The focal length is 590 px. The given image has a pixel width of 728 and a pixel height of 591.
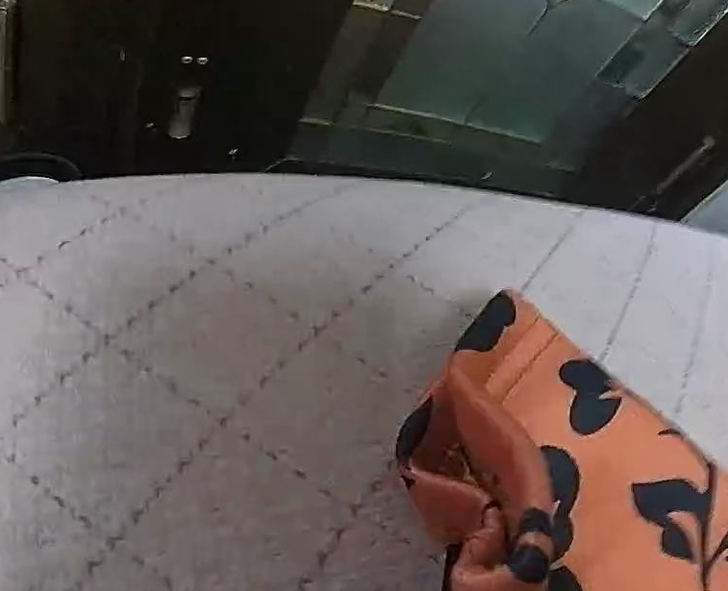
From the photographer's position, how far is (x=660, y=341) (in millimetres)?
183

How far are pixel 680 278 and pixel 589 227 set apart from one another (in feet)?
0.155

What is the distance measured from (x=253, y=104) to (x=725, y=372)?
46.1cm

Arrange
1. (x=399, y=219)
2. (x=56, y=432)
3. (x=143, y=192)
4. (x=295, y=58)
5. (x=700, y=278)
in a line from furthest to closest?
(x=295, y=58)
(x=700, y=278)
(x=399, y=219)
(x=143, y=192)
(x=56, y=432)

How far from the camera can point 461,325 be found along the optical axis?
6.02 inches

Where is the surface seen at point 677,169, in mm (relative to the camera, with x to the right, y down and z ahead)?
(393, -180, 679)

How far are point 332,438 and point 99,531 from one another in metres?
0.052

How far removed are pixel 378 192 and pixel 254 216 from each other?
4.0 centimetres

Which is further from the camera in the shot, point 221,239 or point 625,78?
point 625,78

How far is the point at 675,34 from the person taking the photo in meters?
0.509

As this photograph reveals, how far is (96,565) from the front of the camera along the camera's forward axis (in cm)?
8.9

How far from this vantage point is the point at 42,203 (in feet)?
0.418

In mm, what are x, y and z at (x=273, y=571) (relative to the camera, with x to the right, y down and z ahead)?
(-19, 50, 101)

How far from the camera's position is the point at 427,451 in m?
0.122

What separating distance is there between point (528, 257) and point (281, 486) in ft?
0.354

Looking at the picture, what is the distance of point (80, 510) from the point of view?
0.309ft

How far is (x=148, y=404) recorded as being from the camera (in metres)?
0.111

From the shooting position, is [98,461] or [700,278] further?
[700,278]

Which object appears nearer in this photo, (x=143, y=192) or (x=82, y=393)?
(x=82, y=393)

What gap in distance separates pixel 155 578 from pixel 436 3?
0.502 meters

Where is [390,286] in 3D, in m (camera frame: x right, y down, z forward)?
(0.007, -0.002, 0.151)

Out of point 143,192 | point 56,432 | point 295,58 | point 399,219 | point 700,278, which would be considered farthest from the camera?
point 295,58

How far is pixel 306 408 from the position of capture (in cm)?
12.3
